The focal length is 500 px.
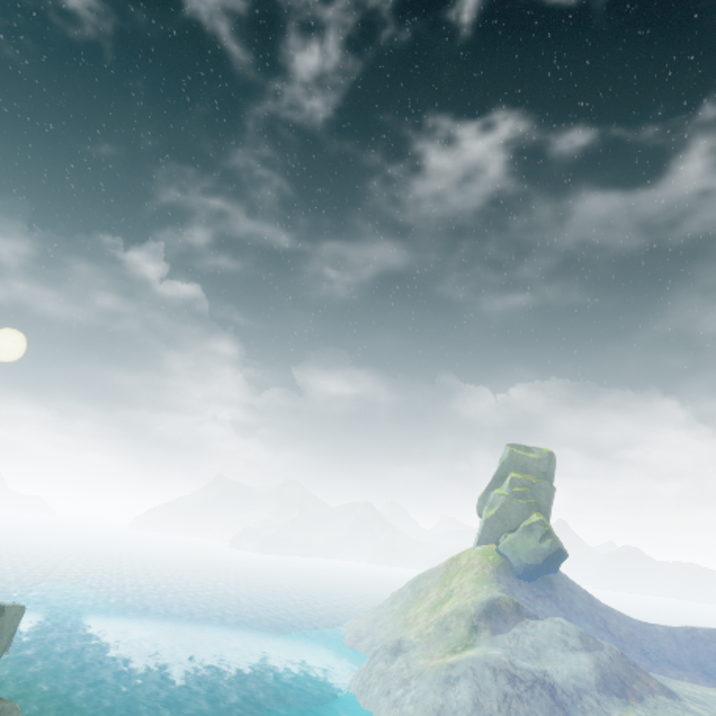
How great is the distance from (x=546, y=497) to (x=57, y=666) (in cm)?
6831

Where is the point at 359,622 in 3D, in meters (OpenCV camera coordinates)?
(-0.31, 35.45, 72.26)

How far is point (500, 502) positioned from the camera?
69.6 m

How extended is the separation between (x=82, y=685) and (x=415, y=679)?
41661 millimetres

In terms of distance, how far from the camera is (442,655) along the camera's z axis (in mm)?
42983

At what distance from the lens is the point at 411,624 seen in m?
59.5

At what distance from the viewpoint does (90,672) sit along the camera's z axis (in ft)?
218

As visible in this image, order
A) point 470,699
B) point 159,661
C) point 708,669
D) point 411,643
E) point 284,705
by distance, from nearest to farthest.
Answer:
1. point 470,699
2. point 411,643
3. point 284,705
4. point 708,669
5. point 159,661

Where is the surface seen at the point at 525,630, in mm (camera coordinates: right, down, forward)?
(13585, 22323, 45440)

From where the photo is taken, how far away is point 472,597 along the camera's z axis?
55388 mm

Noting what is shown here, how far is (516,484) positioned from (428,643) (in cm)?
2985

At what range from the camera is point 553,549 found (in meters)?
62.5

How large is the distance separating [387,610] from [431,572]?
7384 millimetres

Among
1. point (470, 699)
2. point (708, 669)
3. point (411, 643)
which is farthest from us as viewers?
point (708, 669)

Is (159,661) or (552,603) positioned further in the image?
(159,661)

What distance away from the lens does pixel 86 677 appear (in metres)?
65.5

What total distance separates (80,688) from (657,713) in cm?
5621

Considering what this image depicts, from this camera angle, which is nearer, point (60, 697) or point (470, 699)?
point (470, 699)

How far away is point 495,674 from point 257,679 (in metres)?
35.4

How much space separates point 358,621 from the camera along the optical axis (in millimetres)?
74476

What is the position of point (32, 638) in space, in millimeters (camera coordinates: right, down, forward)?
(-46683, 39479, 72161)

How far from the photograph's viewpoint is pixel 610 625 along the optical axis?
59204 millimetres

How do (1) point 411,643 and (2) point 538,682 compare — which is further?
(1) point 411,643
